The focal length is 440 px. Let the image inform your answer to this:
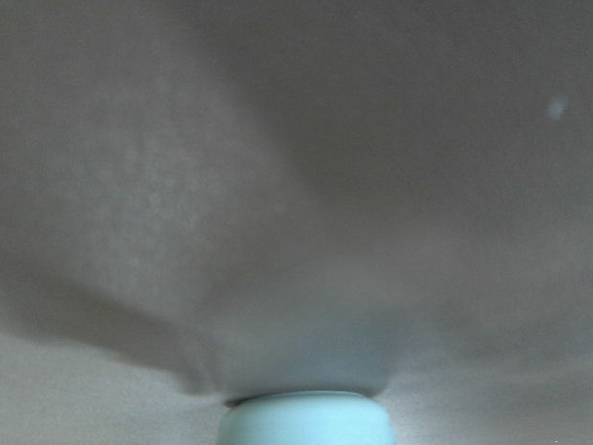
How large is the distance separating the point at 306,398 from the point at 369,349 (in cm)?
4.4

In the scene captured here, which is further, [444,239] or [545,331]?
[545,331]

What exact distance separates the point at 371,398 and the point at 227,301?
0.103 metres

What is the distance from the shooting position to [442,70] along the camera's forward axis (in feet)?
0.114

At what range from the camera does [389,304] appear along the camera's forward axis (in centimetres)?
7.8

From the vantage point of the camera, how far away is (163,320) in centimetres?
7.9

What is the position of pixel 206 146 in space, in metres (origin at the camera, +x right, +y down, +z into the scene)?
(-0.008, -0.007, 0.041)

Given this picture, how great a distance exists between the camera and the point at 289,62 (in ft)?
0.110

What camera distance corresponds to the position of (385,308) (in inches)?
3.10

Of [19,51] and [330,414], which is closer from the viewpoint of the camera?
[19,51]

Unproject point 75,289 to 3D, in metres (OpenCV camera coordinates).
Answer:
(-0.033, 0.010, 0.066)

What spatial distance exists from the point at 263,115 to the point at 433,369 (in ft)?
0.345

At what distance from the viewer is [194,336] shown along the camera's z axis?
8.7 cm

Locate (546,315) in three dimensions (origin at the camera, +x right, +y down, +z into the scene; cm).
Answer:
(4.9, 1.8, 8.7)

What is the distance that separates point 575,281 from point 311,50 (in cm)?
6.4

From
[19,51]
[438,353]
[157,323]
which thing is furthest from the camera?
[438,353]

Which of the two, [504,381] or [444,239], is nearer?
[444,239]

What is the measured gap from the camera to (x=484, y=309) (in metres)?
0.082

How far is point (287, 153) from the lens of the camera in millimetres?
42

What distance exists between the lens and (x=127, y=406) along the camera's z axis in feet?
0.477

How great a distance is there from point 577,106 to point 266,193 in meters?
0.030

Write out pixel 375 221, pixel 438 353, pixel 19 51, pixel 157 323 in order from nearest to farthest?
pixel 19 51 → pixel 375 221 → pixel 157 323 → pixel 438 353

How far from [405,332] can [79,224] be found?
6.6cm
